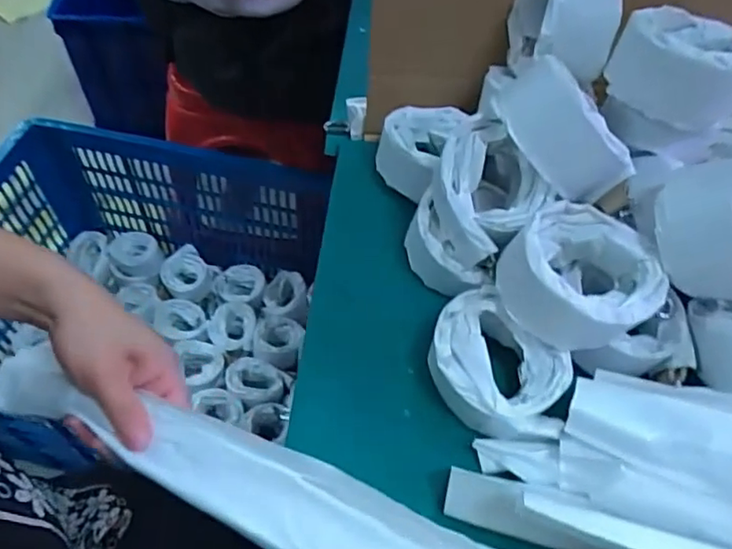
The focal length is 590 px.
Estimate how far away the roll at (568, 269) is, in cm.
40.7
